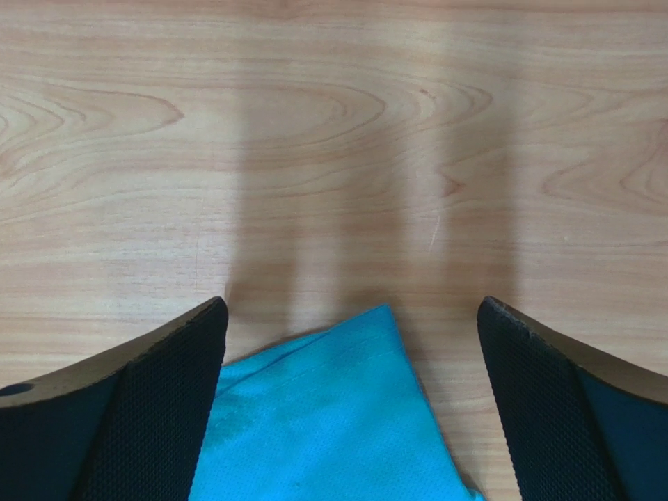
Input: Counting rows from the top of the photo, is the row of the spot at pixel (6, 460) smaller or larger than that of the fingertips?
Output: larger
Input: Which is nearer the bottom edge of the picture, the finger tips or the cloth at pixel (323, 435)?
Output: the cloth at pixel (323, 435)
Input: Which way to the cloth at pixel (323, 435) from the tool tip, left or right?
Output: left
